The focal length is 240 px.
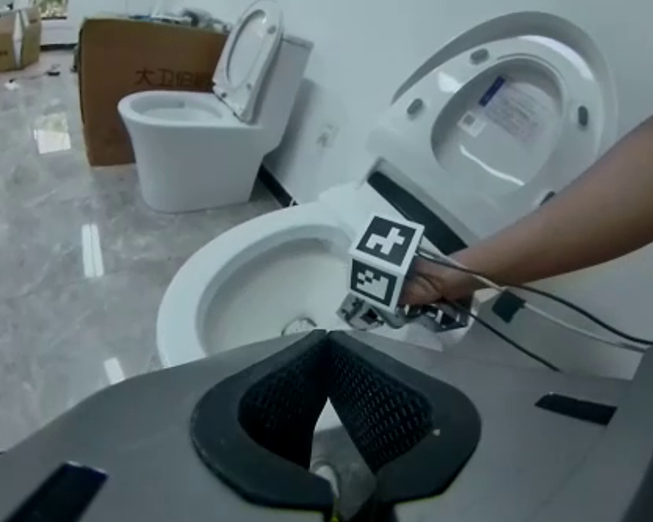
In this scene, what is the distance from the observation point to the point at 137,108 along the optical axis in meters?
0.581

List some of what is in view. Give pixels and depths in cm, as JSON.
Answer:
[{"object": "cardboard box", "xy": [127, 83], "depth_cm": 60.9}, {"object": "bowl", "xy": [183, 300], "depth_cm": 28.7}]

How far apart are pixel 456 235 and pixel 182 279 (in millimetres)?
459

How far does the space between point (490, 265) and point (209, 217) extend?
95.8cm

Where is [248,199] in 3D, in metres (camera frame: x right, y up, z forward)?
(-0.361, 0.274, 1.027)

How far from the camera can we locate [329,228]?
0.512m

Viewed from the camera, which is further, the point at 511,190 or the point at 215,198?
the point at 215,198

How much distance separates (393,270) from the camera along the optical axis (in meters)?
0.236

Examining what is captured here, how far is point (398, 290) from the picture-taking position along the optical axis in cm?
24.9

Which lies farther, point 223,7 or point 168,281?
point 223,7

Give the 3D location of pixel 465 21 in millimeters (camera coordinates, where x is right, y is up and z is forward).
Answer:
(369, 587, 361)

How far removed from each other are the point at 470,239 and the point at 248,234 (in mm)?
398

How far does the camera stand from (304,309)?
0.589 meters

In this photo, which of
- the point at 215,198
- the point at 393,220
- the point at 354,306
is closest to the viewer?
the point at 393,220

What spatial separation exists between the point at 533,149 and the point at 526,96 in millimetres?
119

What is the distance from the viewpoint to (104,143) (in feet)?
2.361

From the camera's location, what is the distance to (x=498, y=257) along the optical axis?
221mm

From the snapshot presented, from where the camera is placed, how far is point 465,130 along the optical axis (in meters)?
0.413
